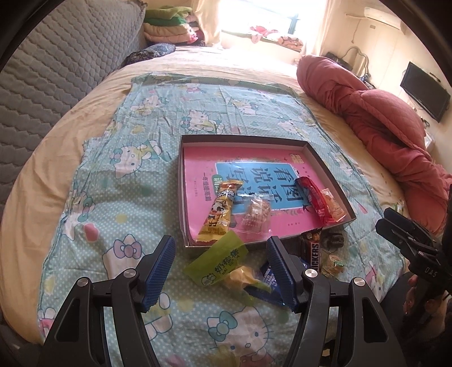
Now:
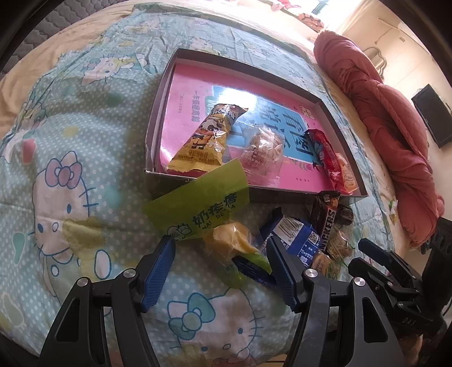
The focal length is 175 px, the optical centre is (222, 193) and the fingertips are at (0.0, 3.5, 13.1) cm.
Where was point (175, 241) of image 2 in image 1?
[208, 285]
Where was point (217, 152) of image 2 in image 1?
[225, 226]
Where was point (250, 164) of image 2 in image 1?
[247, 227]
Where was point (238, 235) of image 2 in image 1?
[244, 274]
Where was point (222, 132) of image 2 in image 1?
[226, 210]
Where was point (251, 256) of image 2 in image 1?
[257, 284]
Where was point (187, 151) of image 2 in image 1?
[206, 228]
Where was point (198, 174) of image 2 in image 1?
[215, 242]
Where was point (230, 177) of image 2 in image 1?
[233, 241]
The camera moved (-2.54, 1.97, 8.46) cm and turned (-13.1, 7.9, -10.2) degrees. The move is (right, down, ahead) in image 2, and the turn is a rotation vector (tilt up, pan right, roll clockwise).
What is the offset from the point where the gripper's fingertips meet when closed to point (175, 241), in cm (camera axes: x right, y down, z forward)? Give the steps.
Match in image 1: (208, 285)
Lens distortion: too large to triangulate
Depth: about 12.2 cm
Right of the camera: about -3.5 cm
Down from the camera: about 3.5 cm
From the fingertips = (right, down, depth) - fingertips = (-3.5, 3.5, 12.2) - (0.0, 3.5, 13.1) = (-3.5, 0.0, -0.9) cm
Between the fingers? maybe
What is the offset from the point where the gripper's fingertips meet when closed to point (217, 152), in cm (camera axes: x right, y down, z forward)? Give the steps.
Match in image 1: (225, 226)
Lens distortion: small
Without the rotation = (225, 226) rotated by (13.1, -7.9, 10.2) degrees = (199, 184)
Shift in y = 184 - 152 = 32 px
Pixels from centre = 184 - 193 = -9 px
Depth = (focal length * move down - pixels from centre * move ahead) / shift = (175 * 1.97 - (-9) * 8.46) / 32 = (344.75 - (-76.14)) / 32 = 420.89 / 32 = 13.2 cm
Right of the camera = (x - centre x) * depth / focal length = (217 - 222) * 13.2 / 175 = -0.4 cm
Down from the camera = (y - centre y) * depth / focal length = (152 - 193) * 13.2 / 175 = -3.1 cm
From the fingertips = (right, down, depth) - fingertips = (-0.4, -3.1, 13.2) - (0.0, 3.5, 13.1) = (-0.4, -6.6, 0.1) cm
Between the fingers? no
